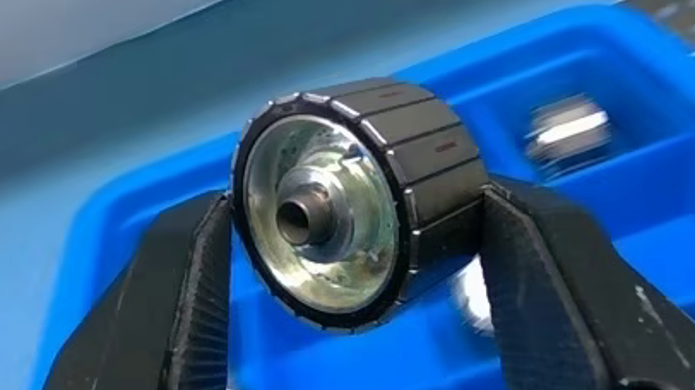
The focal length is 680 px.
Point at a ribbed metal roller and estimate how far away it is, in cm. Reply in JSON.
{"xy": [360, 177], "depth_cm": 9.4}
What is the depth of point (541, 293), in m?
0.075
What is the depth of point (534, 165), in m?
0.237
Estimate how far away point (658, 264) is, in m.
0.207
